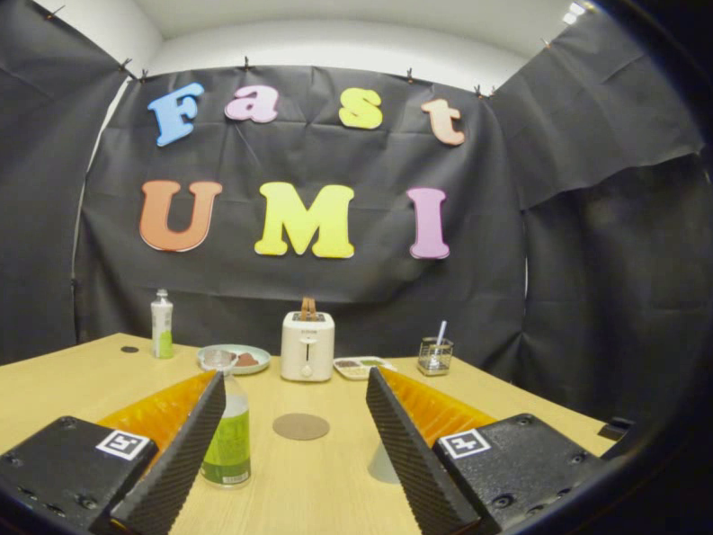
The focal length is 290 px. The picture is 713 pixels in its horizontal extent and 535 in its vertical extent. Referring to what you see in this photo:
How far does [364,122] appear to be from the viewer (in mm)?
991

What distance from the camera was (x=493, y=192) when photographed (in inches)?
42.26

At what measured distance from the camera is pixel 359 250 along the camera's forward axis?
0.961m

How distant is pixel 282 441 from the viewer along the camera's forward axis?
0.339m

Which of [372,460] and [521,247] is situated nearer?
[372,460]

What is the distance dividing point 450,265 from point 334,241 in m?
0.440

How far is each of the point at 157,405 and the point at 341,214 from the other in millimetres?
919

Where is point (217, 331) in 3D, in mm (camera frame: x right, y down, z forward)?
(-439, 243, 835)

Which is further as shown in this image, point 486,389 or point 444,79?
point 444,79

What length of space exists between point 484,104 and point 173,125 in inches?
56.75

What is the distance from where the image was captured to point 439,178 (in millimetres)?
1035

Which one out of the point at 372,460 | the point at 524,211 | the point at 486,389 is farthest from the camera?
the point at 524,211

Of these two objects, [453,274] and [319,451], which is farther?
[453,274]

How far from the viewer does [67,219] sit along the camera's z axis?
1.977 feet

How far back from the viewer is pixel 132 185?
0.778 meters

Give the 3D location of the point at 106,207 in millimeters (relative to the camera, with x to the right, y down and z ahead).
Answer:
(-864, -242, 713)

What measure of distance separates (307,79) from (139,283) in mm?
1142

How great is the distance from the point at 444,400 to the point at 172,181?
1081 mm

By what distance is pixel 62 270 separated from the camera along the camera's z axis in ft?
1.954

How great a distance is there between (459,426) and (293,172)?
999mm

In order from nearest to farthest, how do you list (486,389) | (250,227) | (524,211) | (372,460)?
(372,460) < (486,389) < (250,227) < (524,211)

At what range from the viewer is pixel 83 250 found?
0.671 meters

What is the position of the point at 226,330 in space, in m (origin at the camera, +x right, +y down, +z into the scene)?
(-0.410, 0.238, 0.844)
